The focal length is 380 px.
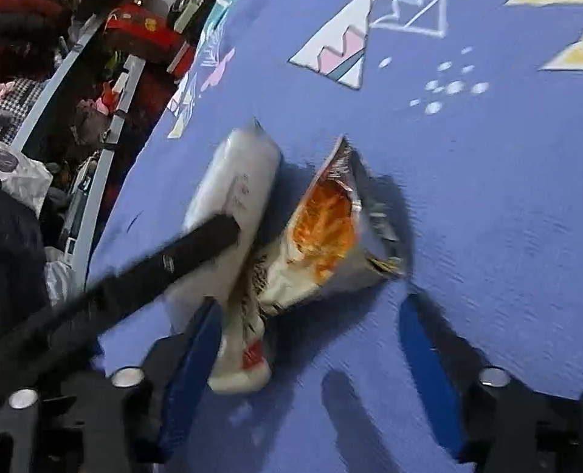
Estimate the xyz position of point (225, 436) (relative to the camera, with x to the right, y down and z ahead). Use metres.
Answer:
(-0.036, 0.109, 0.180)

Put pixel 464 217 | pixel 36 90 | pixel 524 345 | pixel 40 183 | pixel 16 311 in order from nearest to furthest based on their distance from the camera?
1. pixel 524 345
2. pixel 464 217
3. pixel 16 311
4. pixel 40 183
5. pixel 36 90

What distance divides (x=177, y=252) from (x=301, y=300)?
59mm

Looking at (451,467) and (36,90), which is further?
(36,90)

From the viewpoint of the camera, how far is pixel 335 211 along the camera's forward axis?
13.5 centimetres

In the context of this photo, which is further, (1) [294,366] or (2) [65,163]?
(2) [65,163]

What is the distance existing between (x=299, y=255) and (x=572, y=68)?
0.126m

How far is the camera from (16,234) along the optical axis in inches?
7.17

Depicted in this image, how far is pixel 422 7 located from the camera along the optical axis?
6.65 inches

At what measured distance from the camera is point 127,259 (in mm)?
454

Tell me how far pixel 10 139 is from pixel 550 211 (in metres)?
1.599

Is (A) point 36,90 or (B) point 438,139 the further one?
(A) point 36,90

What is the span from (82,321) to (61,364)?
0.019 m

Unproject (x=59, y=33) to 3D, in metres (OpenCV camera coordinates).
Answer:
(-1.218, -1.021, 1.443)

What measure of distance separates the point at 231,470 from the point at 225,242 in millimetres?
121

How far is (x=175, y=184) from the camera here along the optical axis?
39.6 centimetres

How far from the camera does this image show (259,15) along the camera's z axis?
0.399m

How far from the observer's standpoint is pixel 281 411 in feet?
0.511

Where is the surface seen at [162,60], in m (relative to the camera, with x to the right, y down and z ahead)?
(-0.731, -0.966, 1.827)

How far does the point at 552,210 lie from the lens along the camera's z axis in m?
0.092

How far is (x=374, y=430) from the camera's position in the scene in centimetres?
11.7

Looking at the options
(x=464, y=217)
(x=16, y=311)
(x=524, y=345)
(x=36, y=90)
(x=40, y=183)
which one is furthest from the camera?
(x=36, y=90)

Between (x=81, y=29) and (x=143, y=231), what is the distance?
1843 mm
